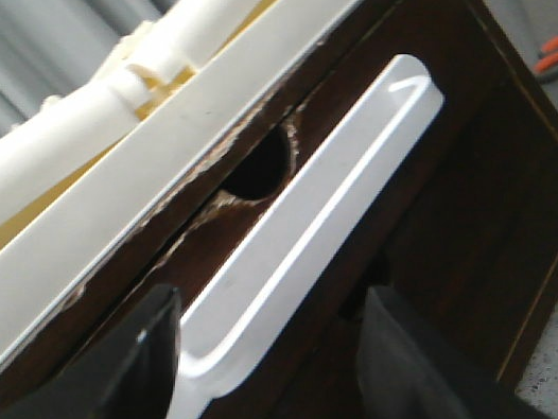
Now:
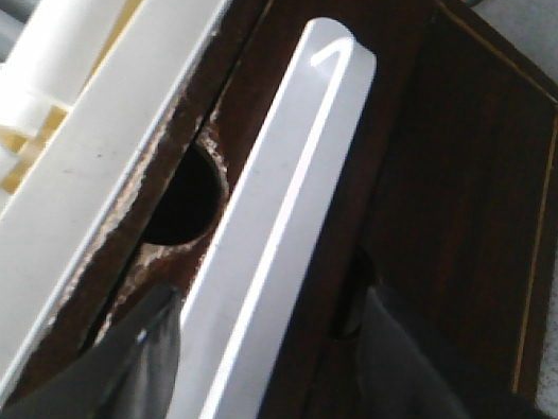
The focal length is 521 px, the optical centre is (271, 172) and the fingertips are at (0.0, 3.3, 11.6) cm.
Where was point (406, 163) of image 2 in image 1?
[442, 196]
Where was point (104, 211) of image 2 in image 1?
[200, 155]
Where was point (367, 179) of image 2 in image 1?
[405, 198]
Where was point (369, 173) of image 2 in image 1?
[409, 194]
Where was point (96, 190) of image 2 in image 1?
[199, 137]
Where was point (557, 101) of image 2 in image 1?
out of view
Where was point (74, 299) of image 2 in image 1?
[163, 213]
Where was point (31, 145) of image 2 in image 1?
[159, 91]
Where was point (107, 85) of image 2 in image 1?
[229, 60]
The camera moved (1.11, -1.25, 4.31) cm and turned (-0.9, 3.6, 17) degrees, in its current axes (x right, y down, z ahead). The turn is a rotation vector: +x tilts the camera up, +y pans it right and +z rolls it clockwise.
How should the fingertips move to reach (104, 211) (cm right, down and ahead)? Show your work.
In image 1: (200, 155)
Lens distortion: small
With the camera's turn undone = (200, 155) rotated by (0.9, -3.6, -17) degrees = (164, 173)
Disparity in x = 164 - 104 = 60 px
Pixels from centre = 164 - 271 = -107 px
Depth = (focal length * move right - pixels from centre * move ahead) / disparity = (521 * 1.11 - (-107) * 4.31) / 60 = (578.31 - (-461.17)) / 60 = 1039.48 / 60 = 17.3 cm
Right of the camera = (x - centre x) * depth / focal length = (104 - 271) * 17.3 / 521 = -5.5 cm
Down from the camera = (y - centre y) * depth / focal length = (211 - 172) * 17.3 / 521 = 1.3 cm
From the fingertips = (right, down, depth) - fingertips = (-5.5, 1.3, 17.3) - (0.0, 3.3, 11.6) = (-5.5, -2.0, 5.7) cm
Between the fingers? no
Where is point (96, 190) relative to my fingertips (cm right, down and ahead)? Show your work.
In image 1: (199, 137)
Lens distortion: small
With the camera's turn undone = (199, 137) rotated by (0.9, -3.6, -17) degrees = (157, 156)
Disparity in x = 157 - 96 = 61 px
Pixels from centre = 157 - 271 = -114 px
Depth = (focal length * move right - pixels from centre * move ahead) / disparity = (521 * 1.11 - (-114) * 4.31) / 61 = (578.31 - (-491.34)) / 61 = 1069.65 / 61 = 17.5 cm
Right of the camera = (x - centre x) * depth / focal length = (96 - 271) * 17.5 / 521 = -5.9 cm
Down from the camera = (y - centre y) * depth / focal length = (190 - 172) * 17.5 / 521 = 0.6 cm
From the fingertips = (right, down, depth) - fingertips = (-5.9, 0.6, 17.5) - (0.0, 3.3, 11.6) = (-5.9, -2.7, 5.9) cm
Between the fingers? no
